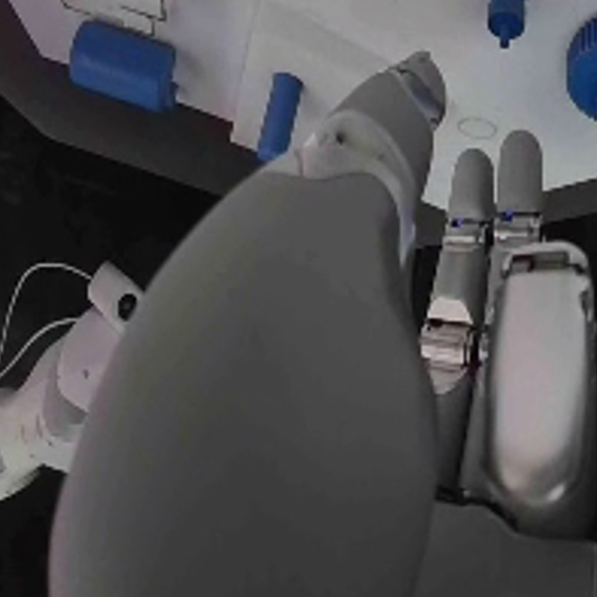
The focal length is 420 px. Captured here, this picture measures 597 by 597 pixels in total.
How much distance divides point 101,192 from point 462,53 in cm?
103.9

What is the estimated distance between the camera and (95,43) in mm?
200

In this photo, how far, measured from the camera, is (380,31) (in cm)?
14.5

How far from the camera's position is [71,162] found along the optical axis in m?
0.964

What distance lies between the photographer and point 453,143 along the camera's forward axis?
0.204m

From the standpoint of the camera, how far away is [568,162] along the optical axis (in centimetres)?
17.8

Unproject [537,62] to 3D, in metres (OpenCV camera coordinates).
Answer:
(0.088, -0.071, 0.125)

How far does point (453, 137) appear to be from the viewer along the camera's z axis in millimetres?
198

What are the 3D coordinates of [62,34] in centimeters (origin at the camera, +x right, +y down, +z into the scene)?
(-15.9, -13.1, 22.7)

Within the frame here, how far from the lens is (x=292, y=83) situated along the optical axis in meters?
0.187

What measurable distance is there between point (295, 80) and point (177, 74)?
101mm

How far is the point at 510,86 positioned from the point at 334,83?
0.273 feet

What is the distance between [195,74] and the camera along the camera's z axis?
240 mm

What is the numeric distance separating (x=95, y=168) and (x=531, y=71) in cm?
107.3

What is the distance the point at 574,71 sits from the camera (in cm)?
11.4

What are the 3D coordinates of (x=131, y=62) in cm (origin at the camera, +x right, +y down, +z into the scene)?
(-9.5, -10.0, 20.4)
